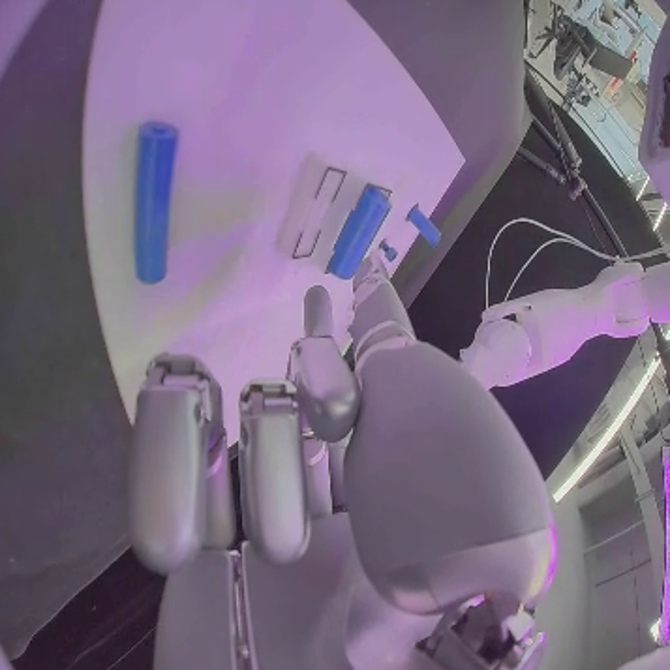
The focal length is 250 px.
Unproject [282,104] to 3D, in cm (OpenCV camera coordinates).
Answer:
(-2.6, -8.4, 9.8)

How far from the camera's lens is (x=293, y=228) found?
0.506 feet

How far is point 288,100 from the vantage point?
0.324 feet

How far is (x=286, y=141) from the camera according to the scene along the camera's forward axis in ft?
0.373

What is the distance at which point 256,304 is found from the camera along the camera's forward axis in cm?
18.3

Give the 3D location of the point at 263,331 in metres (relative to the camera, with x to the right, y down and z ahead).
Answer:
(-0.061, -0.003, 0.214)

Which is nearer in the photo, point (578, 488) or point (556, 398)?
point (556, 398)

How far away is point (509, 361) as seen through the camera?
0.325 meters

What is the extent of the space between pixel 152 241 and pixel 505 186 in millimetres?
813

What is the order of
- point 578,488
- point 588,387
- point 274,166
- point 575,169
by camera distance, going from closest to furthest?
point 274,166 < point 575,169 < point 588,387 < point 578,488

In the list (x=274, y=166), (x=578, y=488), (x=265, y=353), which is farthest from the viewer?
(x=578, y=488)

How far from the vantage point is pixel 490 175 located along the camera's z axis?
469 millimetres

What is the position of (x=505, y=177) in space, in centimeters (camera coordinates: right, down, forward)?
(47.7, -38.1, 57.6)

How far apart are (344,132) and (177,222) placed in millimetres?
99

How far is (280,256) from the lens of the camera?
168 mm

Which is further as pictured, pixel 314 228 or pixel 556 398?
pixel 556 398

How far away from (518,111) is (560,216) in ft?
1.236

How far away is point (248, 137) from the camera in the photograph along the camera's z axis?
3.89 inches

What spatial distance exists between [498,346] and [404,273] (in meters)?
0.208

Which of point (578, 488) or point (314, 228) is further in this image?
point (578, 488)

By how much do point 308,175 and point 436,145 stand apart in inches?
6.21

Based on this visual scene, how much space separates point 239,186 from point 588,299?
1.688 feet

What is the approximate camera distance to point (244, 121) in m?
0.092
